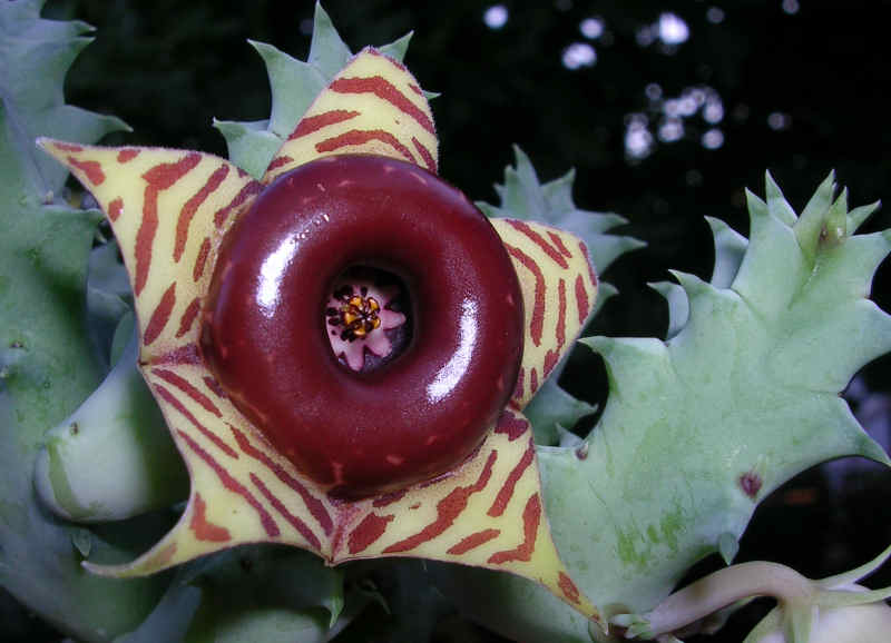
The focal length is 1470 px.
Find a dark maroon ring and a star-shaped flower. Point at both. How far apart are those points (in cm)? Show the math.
Dark maroon ring: pixel (299, 349), depth: about 10.9 cm
Star-shaped flower: pixel (231, 445), depth: about 11.0 cm
Gap in the image plane: about 0.9 cm
Depth gap = 11.0 - 10.9 = 0.1 cm
Distance = sqrt(gap in the image plane^2 + depth gap^2) = sqrt(0.9^2 + 0.1^2) = 0.9 cm
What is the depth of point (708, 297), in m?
0.13
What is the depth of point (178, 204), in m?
0.11
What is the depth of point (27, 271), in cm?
12.9
